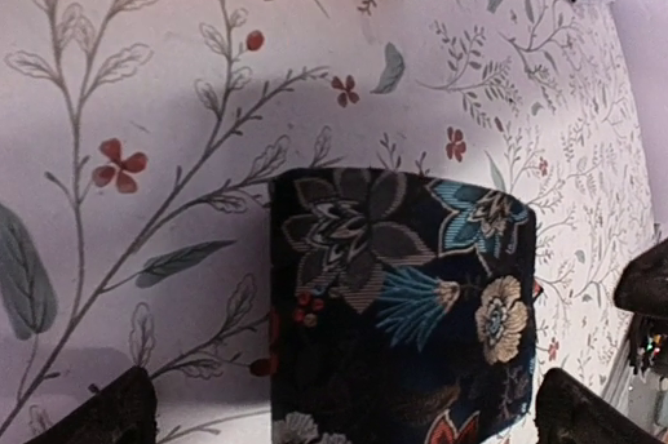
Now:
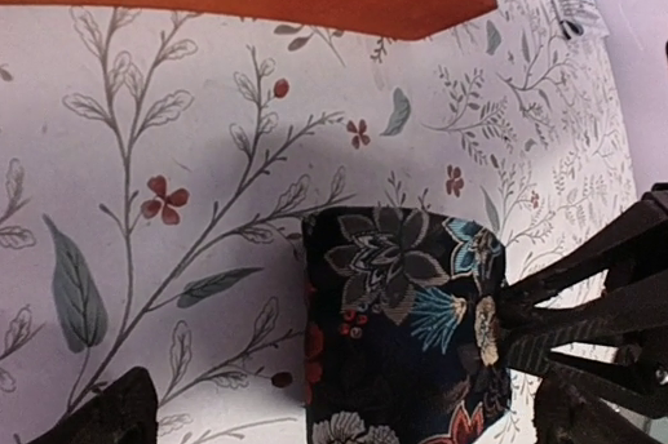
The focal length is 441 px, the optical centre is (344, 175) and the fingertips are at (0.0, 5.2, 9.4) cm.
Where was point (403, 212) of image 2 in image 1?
[372, 174]
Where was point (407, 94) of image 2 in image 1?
[400, 50]
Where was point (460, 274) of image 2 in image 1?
[453, 251]
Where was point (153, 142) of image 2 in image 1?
[105, 101]
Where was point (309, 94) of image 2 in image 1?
[287, 47]
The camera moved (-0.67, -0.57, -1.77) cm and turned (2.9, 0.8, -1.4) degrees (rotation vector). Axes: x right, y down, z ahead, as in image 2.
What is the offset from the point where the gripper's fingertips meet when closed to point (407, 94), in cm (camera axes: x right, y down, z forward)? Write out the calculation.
Match in image 1: (400, 50)
Lens distortion: too large to triangulate
Depth by eye ≈ 20.0 cm
Right of the camera = (x - centre x) * depth / focal length = (407 - 344) * 20.0 / 441 = 2.9 cm
Down from the camera = (y - centre y) * depth / focal length = (94 - 175) * 20.0 / 441 = -3.7 cm
From the fingertips = (right, down, depth) - fingertips = (2.9, -3.7, 20.0) - (0.0, 5.2, 9.4) = (2.9, -8.9, 10.6) cm
Between the fingers? no
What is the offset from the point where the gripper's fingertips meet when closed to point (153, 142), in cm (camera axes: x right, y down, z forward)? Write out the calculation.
Match in image 1: (105, 101)
Lens distortion: too large to triangulate
Depth by eye ≈ 11.6 cm
Right of the camera ≈ -5.4 cm
Down from the camera ≈ -0.9 cm
From the fingertips = (right, down, depth) - fingertips = (-5.4, -0.9, 11.6) - (0.0, 5.2, 9.4) = (-5.4, -6.1, 2.2) cm
Between the fingers? no
